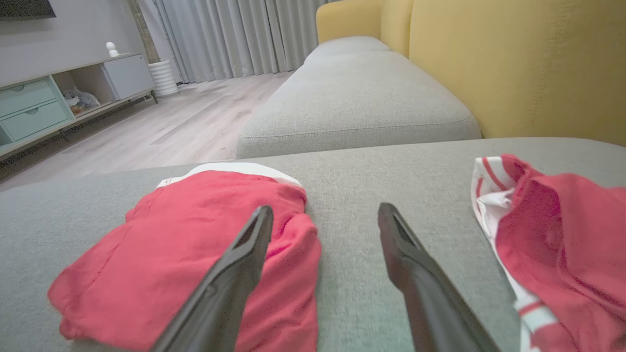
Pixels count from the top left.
Depth reading at pixel 46,205 in feet?
1.1
Determine whether pixel 344,47 is located at a distance greater than 8.5 ft from the camera. Write 1 for yes and 0 for no.
0
Quick one: pixel 593,34 nearer the lens than pixel 407,41? Write 1 for yes and 0 for no.
1
Order pixel 237,33 and pixel 40,231 by distance to the camera: which is closest?
pixel 40,231
